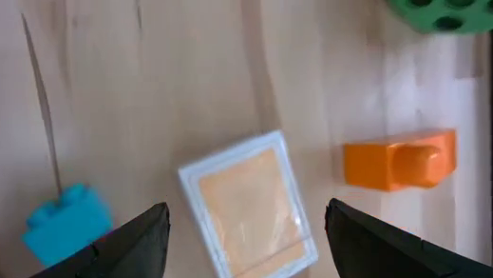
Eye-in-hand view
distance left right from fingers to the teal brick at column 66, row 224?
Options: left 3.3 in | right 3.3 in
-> left 3.3 in
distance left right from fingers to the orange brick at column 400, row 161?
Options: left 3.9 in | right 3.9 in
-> right 3.9 in
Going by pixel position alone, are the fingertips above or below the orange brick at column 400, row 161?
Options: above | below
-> below
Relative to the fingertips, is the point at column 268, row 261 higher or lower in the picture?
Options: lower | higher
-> lower
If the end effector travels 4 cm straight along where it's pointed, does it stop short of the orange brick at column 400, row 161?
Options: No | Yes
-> Yes
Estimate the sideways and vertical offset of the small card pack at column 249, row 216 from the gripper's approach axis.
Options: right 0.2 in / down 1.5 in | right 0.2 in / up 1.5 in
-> right 0.2 in / down 1.5 in
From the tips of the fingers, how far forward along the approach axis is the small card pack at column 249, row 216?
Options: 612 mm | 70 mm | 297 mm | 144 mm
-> 70 mm
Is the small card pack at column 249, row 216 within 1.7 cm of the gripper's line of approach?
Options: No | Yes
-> No
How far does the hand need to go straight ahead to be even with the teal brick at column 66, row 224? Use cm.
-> 2.6 cm
